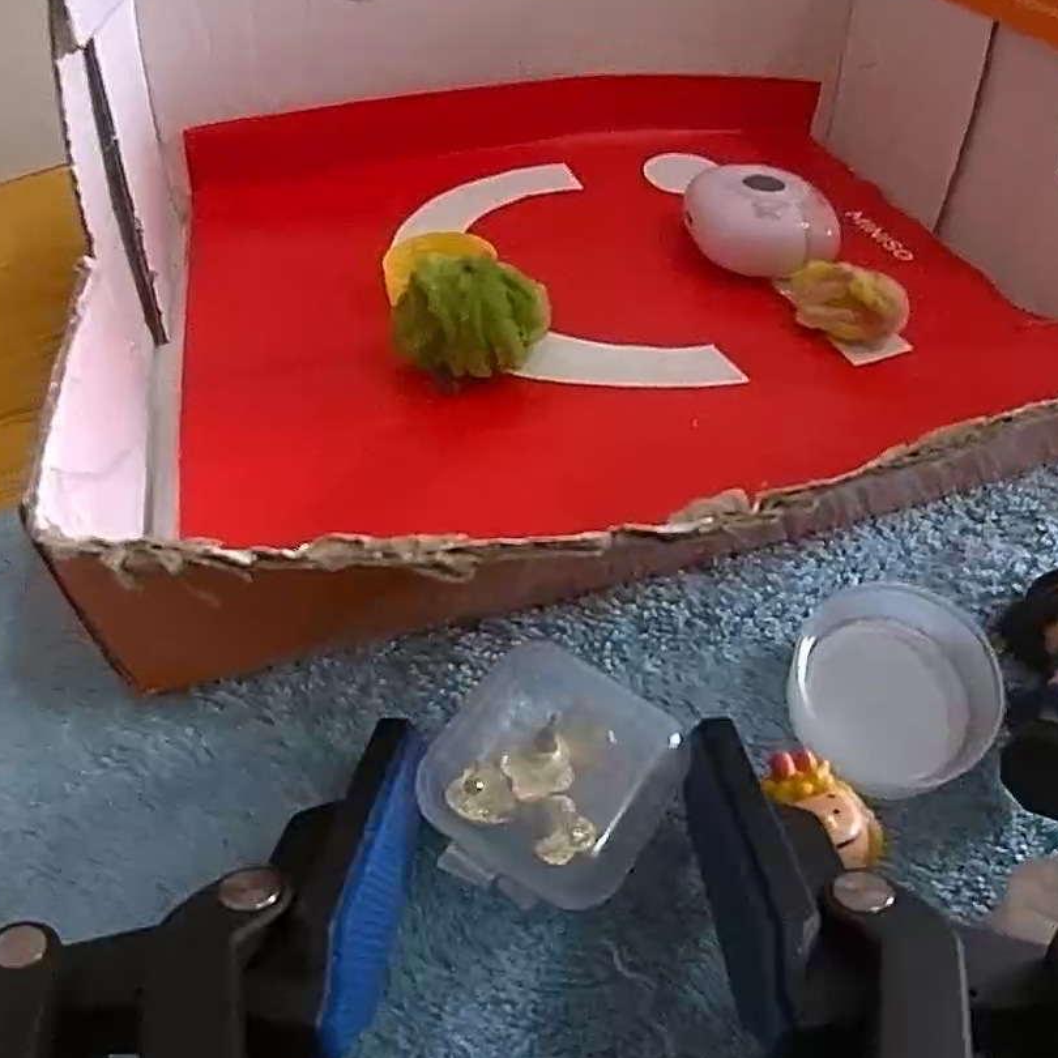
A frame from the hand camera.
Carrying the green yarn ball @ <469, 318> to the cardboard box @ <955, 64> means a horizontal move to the right in the frame.
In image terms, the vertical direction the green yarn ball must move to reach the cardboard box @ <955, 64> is up.
